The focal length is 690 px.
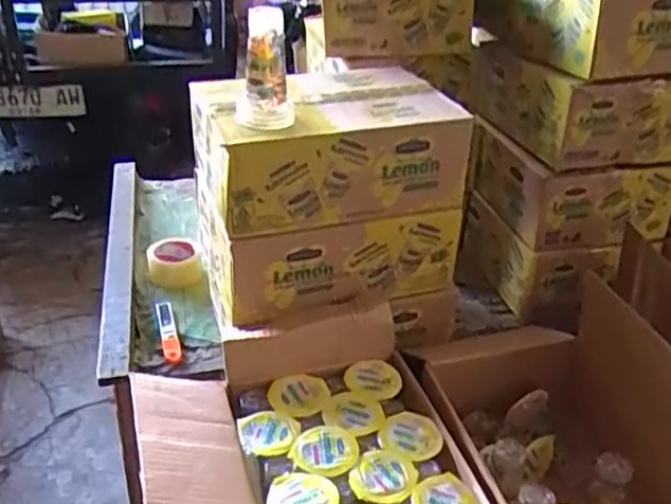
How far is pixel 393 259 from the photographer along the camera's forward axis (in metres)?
0.935

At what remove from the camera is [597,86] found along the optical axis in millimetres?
974

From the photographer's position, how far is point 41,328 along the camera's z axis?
6.936ft

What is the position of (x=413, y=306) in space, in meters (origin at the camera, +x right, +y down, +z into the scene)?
(0.111, 0.078, 0.982)

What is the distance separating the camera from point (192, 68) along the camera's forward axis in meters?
2.506

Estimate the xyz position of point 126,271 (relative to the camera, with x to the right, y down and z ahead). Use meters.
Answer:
(-0.338, 0.032, 1.109)

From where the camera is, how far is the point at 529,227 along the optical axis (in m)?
1.094

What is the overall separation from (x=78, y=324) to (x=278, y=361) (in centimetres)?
139.5

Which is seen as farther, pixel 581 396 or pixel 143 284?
pixel 143 284

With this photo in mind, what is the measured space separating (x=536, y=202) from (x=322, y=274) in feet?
1.256

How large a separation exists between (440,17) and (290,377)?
1.974ft

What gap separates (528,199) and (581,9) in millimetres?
292

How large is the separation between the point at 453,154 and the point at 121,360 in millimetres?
537

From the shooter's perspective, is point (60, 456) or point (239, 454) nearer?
point (239, 454)

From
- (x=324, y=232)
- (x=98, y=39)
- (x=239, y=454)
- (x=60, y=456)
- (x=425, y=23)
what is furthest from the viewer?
(x=98, y=39)

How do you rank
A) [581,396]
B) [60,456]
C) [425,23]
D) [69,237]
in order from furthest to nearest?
[69,237] > [60,456] > [425,23] > [581,396]

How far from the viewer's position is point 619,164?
103.4cm

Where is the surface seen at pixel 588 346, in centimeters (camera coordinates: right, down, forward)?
(35.5, 13.3, 96.0)

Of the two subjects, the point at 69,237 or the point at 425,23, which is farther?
the point at 69,237

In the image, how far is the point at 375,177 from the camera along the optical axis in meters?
0.869

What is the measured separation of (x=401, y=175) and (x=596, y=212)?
0.370 meters

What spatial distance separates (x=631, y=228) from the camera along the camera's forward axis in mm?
1053

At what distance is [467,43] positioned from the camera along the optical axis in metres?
1.117
